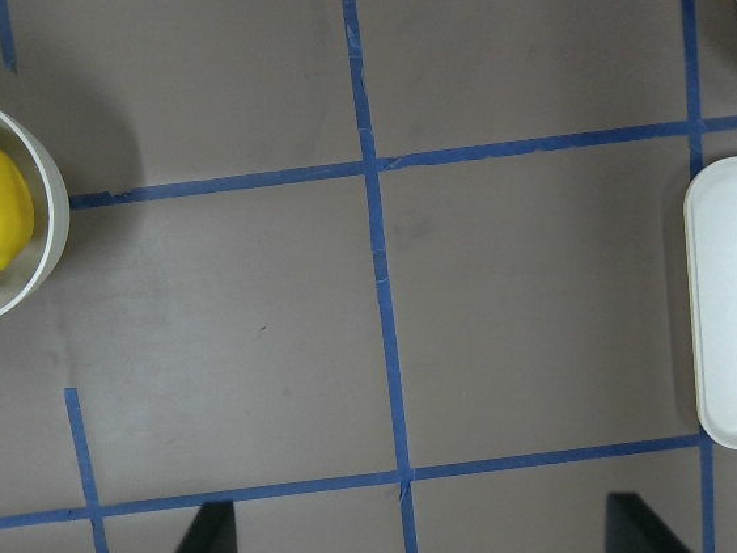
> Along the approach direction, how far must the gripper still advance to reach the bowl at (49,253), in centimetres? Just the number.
22.5
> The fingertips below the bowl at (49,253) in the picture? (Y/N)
Y.
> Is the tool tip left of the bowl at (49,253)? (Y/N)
N.
